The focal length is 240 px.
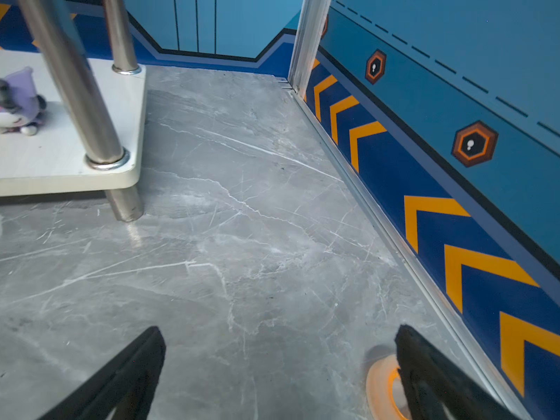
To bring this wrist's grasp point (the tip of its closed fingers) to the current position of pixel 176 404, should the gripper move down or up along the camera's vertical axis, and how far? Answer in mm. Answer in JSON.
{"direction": "down", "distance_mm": 73}

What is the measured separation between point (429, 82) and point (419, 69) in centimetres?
2.5

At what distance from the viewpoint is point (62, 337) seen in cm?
16.9

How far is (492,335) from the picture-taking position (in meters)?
0.27

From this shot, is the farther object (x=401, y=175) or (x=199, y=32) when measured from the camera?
(x=199, y=32)

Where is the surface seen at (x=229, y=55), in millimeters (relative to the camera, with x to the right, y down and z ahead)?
(-112, -320, 516)

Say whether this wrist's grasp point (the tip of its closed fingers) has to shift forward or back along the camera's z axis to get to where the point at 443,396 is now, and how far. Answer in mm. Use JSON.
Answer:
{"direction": "back", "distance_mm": 26}

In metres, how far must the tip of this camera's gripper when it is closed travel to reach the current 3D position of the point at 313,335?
0.12

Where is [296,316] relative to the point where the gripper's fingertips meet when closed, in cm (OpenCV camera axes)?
(1.4, 4.1, 11.7)

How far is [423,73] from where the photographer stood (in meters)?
0.31

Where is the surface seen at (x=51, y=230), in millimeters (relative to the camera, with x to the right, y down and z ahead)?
(-207, 17, 213)

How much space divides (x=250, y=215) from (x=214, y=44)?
16.14 inches

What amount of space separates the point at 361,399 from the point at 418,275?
6.63 inches

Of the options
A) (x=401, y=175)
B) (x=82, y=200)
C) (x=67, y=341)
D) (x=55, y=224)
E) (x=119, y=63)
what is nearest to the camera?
(x=67, y=341)

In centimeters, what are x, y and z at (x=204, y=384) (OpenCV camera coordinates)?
(-5.4, 11.6, 17.0)

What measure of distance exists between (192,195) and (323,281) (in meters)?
0.17

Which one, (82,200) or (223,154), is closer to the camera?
(82,200)

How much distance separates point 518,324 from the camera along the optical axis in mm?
249

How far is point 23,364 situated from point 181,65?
1.690 ft

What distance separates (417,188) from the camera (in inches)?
13.24

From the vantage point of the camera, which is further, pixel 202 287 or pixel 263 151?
pixel 263 151

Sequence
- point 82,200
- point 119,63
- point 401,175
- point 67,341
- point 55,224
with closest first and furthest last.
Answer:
point 67,341, point 55,224, point 82,200, point 119,63, point 401,175

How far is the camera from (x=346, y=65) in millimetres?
443

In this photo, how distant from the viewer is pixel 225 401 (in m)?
0.17

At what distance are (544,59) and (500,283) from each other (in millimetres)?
207

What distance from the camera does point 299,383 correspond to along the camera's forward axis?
0.602ft

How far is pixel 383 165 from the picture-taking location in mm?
390
